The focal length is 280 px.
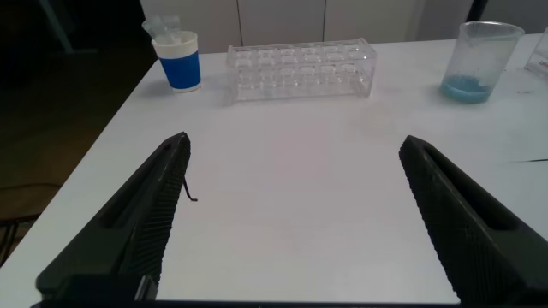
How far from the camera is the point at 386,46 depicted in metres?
0.630

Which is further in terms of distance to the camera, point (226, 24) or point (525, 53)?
point (226, 24)

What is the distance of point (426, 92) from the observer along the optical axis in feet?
1.540

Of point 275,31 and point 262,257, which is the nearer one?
point 262,257

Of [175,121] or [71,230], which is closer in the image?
[71,230]

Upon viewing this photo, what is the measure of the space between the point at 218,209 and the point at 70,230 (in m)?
0.160

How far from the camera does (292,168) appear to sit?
1.145 feet

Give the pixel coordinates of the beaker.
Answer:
(484, 60)

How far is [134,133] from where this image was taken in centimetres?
42.4

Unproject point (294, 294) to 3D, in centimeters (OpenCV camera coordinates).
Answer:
(2.2, 12.1, 23.5)

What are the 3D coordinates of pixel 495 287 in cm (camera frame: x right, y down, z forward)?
(5.6, 3.3, 6.7)

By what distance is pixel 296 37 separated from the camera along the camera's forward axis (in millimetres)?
1334

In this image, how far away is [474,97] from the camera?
43.1 centimetres

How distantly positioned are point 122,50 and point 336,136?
305.0cm

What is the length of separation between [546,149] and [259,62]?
409mm

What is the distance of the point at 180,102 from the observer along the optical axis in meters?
0.488

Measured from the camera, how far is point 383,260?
0.832ft

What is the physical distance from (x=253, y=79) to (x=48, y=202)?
1.432 metres
